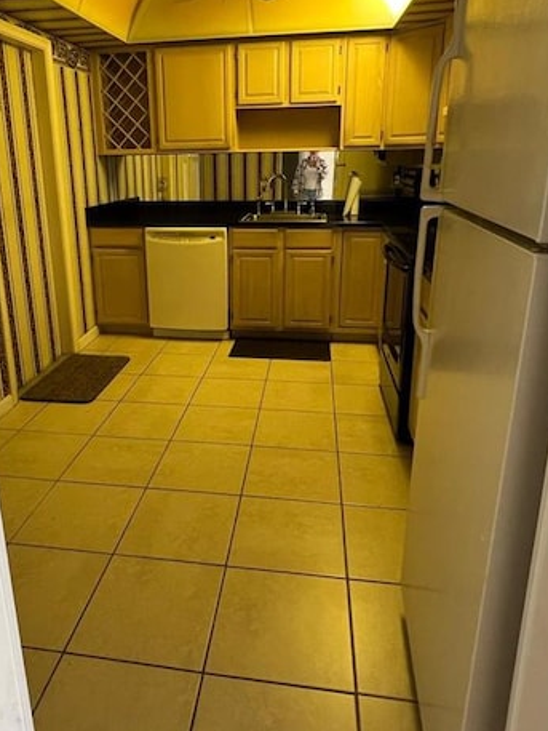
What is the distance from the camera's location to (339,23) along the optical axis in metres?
3.69

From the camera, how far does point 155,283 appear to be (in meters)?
4.14

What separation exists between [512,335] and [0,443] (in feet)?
8.63

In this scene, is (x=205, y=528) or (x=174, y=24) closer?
(x=205, y=528)

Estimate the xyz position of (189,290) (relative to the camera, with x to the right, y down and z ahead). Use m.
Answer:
(-0.65, -0.58, 4.11)

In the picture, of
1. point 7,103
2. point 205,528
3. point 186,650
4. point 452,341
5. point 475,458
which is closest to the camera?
point 475,458

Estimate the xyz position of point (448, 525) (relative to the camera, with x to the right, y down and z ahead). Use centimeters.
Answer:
(35, 32, 123)

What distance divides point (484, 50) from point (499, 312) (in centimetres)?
53

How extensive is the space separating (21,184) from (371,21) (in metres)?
2.55

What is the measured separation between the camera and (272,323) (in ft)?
14.0

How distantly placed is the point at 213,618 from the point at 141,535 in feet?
1.61

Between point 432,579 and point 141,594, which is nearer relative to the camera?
point 432,579

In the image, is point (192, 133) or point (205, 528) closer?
point (205, 528)

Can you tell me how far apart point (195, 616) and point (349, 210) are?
3.16 m

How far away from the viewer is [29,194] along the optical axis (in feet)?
10.8

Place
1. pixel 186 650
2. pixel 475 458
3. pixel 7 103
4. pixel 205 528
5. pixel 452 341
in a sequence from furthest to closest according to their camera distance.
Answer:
pixel 7 103, pixel 205 528, pixel 186 650, pixel 452 341, pixel 475 458

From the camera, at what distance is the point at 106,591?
188cm

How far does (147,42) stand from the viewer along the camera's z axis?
378 centimetres

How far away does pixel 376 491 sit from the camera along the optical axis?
8.13 feet

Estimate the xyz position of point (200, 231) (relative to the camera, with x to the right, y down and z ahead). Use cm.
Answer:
(-55, -100, 396)

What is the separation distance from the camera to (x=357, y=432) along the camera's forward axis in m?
2.96

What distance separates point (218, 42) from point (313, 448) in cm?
296

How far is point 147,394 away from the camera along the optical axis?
338cm
